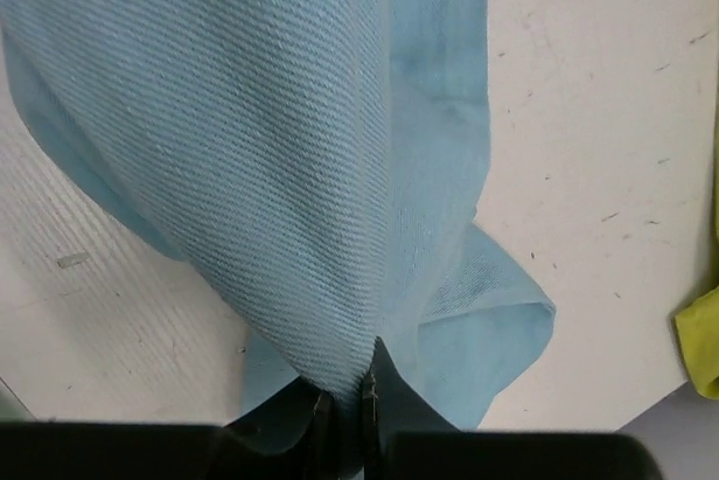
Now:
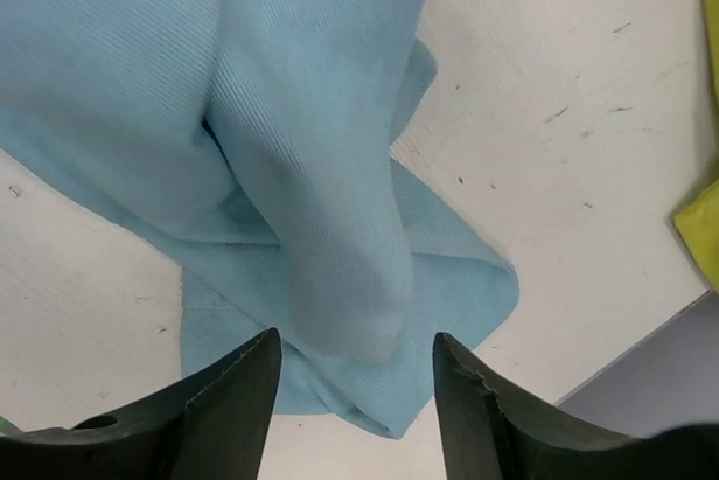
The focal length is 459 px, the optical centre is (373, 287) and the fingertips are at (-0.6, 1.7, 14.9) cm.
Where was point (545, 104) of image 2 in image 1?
[604, 206]
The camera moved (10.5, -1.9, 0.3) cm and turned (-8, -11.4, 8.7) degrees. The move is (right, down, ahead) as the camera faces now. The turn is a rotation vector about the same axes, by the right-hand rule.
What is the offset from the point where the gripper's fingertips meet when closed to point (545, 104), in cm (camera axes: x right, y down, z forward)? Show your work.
In image 1: (604, 206)
Lens distortion: small
Without the rotation = (604, 206) rotated by (8, 11.4, -8.7) degrees = (723, 73)
Disparity in x = 723 - 545 = 178 px
Pixels from centre = 723 - 373 = 350 px
Depth = (focal length * move right - pixels from centre * move ahead) / disparity = (459 * 10.5 - 350 * 0.3) / 178 = (4819.5 - 105) / 178 = 4714.5 / 178 = 26.5 cm
Right of the camera: about 10.0 cm
Down from the camera: about -10.7 cm
Offset = (right, down, depth) - fingertips = (10.0, -10.7, 26.5) - (-0.6, 1.7, 14.9) = (10.6, -12.4, 11.6) cm
Between the fingers? no
